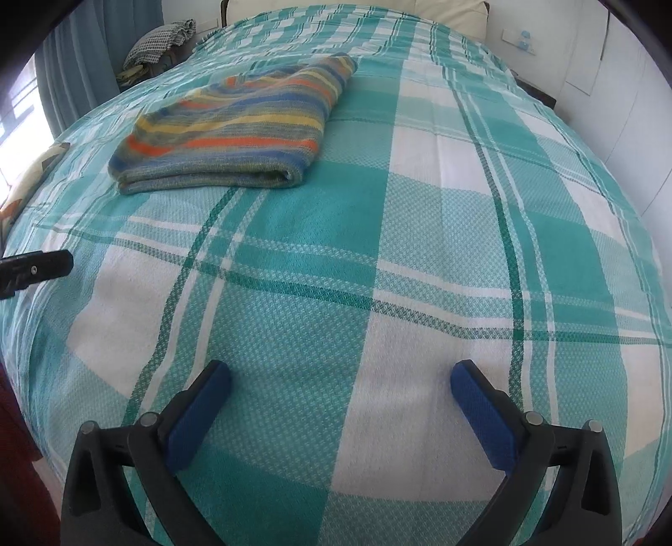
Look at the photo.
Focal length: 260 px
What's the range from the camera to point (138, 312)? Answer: about 9.6 cm
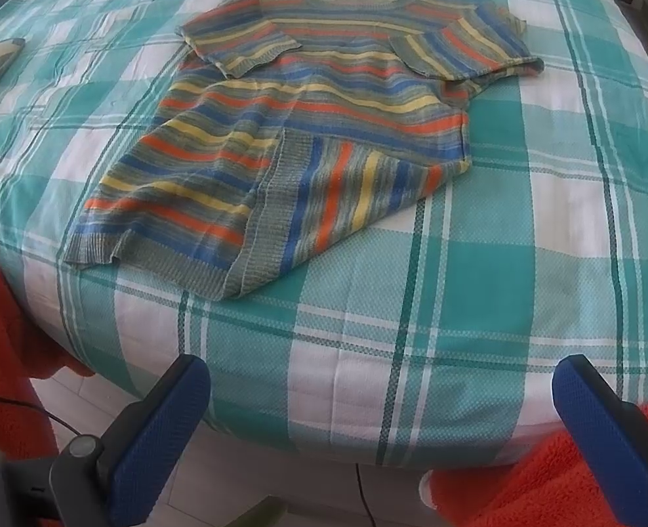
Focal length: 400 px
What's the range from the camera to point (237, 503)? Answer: about 64.3 cm
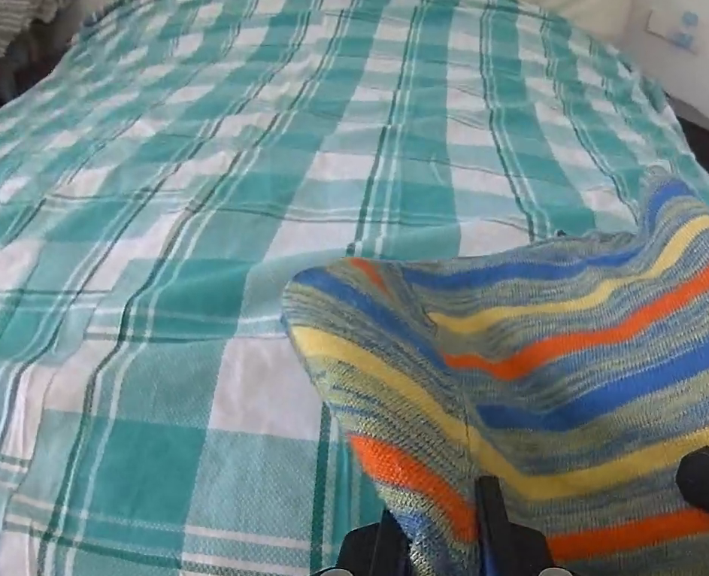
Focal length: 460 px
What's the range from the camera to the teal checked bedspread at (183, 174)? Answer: about 53.7 cm
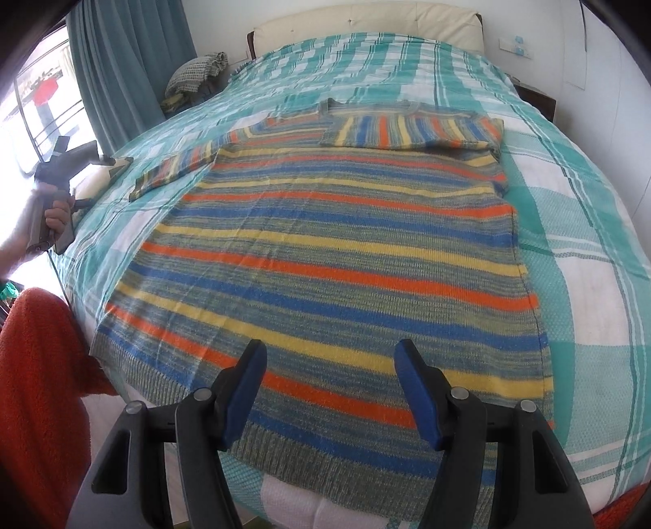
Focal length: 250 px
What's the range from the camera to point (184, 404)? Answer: about 6.2 cm
